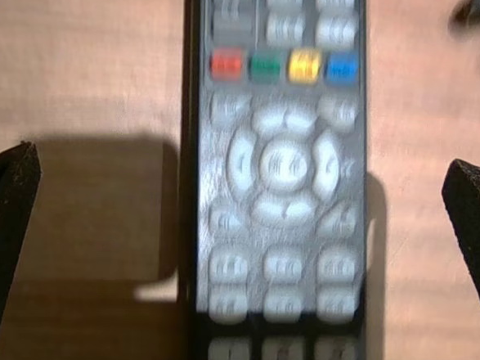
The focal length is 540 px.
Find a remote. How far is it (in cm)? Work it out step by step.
Location: (275, 98)
Edges: (188, 188), (364, 188)
Size in pixels = 364 - 188 = 176 px
Physical size ~ 4.7 cm
Distance from the camera = focal length * physical size / size in pixels = 540 * 4.7 / 176 = 14.4 cm
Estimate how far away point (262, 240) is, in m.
0.139
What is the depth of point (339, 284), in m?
0.141
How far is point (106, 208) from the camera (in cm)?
16.0
